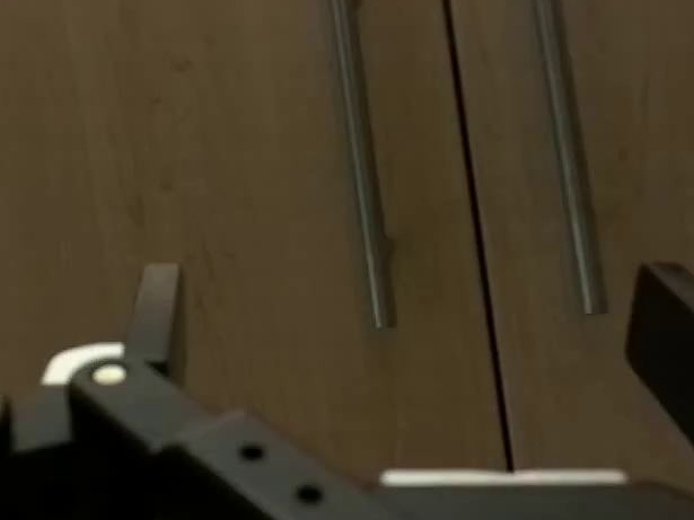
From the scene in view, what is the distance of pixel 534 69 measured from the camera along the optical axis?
0.40 metres

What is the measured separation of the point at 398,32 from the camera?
15.99 inches

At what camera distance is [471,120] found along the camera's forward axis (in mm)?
403

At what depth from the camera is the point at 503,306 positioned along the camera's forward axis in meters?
0.40

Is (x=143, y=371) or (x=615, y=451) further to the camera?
(x=615, y=451)

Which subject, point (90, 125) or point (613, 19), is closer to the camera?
point (613, 19)

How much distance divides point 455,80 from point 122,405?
32.9 cm

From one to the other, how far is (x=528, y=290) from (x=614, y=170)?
0.217 ft

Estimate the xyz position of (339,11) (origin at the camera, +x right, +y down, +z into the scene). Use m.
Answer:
(-0.004, -0.121, 0.400)

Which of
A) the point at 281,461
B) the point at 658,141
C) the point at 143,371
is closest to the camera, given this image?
the point at 281,461

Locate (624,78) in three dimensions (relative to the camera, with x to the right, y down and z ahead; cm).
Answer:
(12.4, -8.2, 38.5)

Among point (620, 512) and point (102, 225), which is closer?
point (620, 512)

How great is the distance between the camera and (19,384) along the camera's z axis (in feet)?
1.52

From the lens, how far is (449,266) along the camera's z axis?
40.4 centimetres

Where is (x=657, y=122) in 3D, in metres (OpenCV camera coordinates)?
(0.137, -0.062, 0.382)

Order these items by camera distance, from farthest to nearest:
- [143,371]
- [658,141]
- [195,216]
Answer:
[195,216] → [658,141] → [143,371]

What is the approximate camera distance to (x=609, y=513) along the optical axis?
97mm

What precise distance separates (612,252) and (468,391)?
0.301ft

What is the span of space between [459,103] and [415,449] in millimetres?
170

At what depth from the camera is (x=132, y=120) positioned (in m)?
0.44

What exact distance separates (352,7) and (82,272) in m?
0.20

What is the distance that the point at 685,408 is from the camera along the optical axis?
0.493 feet

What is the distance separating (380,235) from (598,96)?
11.7 cm
